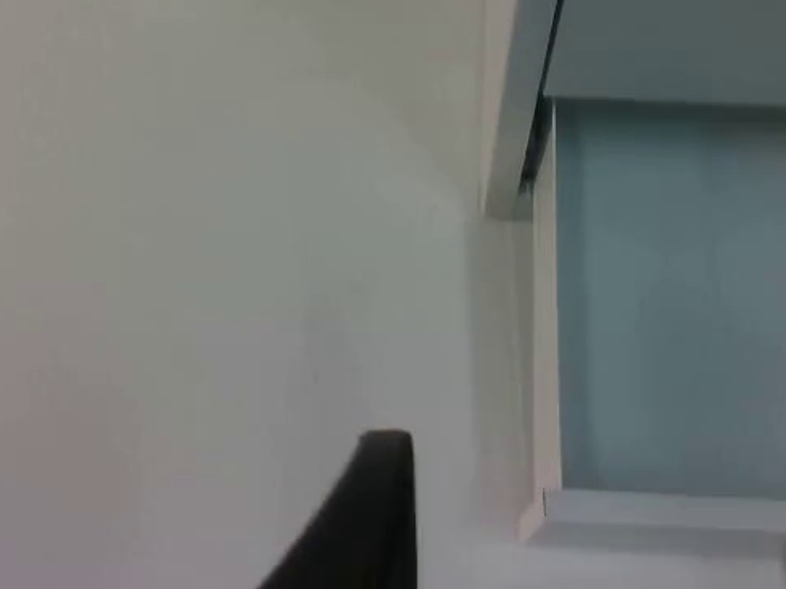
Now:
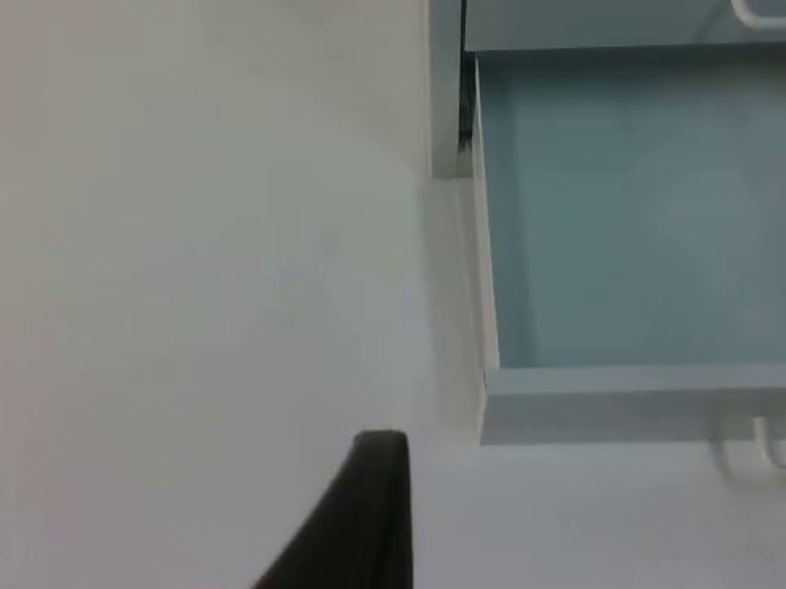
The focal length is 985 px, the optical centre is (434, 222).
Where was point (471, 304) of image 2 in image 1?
[520, 376]
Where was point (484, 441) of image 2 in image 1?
[527, 544]
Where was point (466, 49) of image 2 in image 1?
[545, 91]
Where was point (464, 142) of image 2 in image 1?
[526, 183]
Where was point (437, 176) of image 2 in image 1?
[491, 213]
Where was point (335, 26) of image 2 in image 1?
[388, 28]
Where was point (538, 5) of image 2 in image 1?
[638, 53]
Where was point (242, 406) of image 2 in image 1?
[255, 477]
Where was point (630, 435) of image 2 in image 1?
[695, 556]
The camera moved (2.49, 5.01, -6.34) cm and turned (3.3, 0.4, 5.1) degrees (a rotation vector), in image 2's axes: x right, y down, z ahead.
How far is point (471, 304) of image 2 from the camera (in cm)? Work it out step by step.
In image 1: (520, 376)
Lens distortion: small
Corrected for the turn = (520, 376) rotated by (-3.3, -0.4, -5.1) degrees = (530, 426)
Shift in y = 426 − 304 = 122 px
Pixels from centre = 426 − 222 = 204 px
Depth = (focal length × move down − pixels from centre × move ahead) ÷ shift = (985 × 5.01 − 204 × (-6.34)) ÷ 122 = (4934.85 − (-1293.36)) ÷ 122 = 6228.21 ÷ 122 = 51.1 cm
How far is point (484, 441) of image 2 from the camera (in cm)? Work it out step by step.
In image 1: (527, 544)
Lens distortion: small
Corrected for the turn = (527, 544) rotated by (-3.3, -0.4, -5.1) degrees = (553, 598)
Shift in y = 598 − 441 = 157 px
Pixels from centre = 598 − 222 = 376 px
Depth = (focal length × move down − pixels from centre × move ahead) ÷ shift = (985 × 5.01 − 376 × (-6.34)) ÷ 157 = (4934.85 − (-2383.84)) ÷ 157 = 7318.69 ÷ 157 = 46.6 cm
